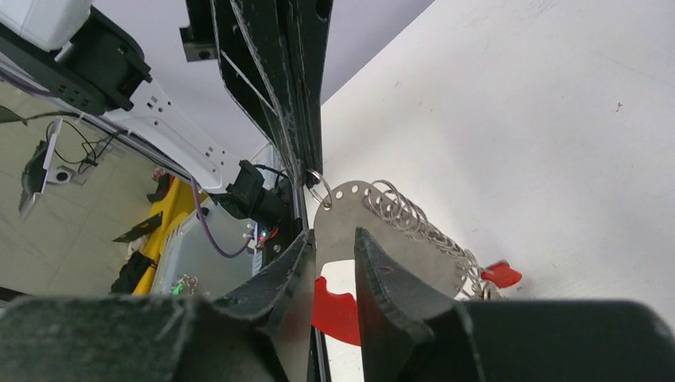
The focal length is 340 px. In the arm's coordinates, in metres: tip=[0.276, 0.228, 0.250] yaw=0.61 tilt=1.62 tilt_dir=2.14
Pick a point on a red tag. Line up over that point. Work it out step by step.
Red tag: at (505, 276)
Spot straight below the gripper: (528, 362)
Offset right in the image ≈ 0.010 m, after correcting for the viewing angle (in raw pixels, the point is left of the landing spot)
Offset up in the image ≈ 0.068 m
Image right, in the arm's axes = (cos(yaw), sin(yaw)) = (cos(0.61), sin(0.61)) = (0.820, 0.573)
Image up, in the arm's axes = (-sin(yaw), cos(yaw)) = (-0.573, 0.820)
Move = offset right × image right + offset up × image up = 0.010 × (0.820, 0.573) + 0.068 × (-0.573, 0.820) = (-0.031, 0.061) m
New position = tip + move = (0.276, 0.228) + (-0.031, 0.061) = (0.245, 0.289) m
Distance to move = √((-0.031)² + 0.061²) = 0.068 m
Lined up before moving (within 0.02 m)? 0.068 ≥ 0.02, so no
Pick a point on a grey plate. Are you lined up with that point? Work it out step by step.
Grey plate: at (430, 264)
Spot straight below the gripper: (528, 362)
Offset right in the image ≈ 0.001 m
Offset up in the image ≈ 0.024 m
Image right, in the arm's axes = (cos(yaw), sin(yaw)) = (cos(0.61), sin(0.61)) = (0.820, 0.573)
Image up, in the arm's axes = (-sin(yaw), cos(yaw)) = (-0.573, 0.820)
Move = offset right × image right + offset up × image up = 0.001 × (0.820, 0.573) + 0.024 × (-0.573, 0.820) = (-0.013, 0.020) m
New position = tip + move = (0.276, 0.228) + (-0.013, 0.020) = (0.263, 0.248) m
Distance to move = √((-0.013)² + 0.020²) = 0.024 m
Lined up (within 0.02 m)? 0.024 ≥ 0.02, so no
